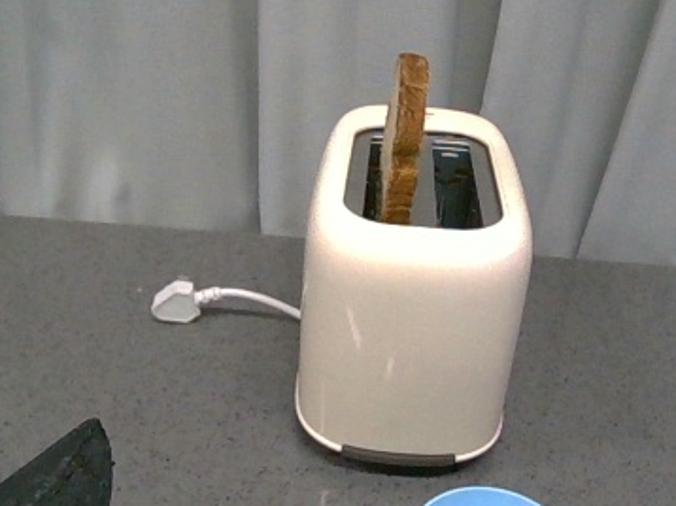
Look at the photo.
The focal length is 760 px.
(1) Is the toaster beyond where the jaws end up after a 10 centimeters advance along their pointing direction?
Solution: yes
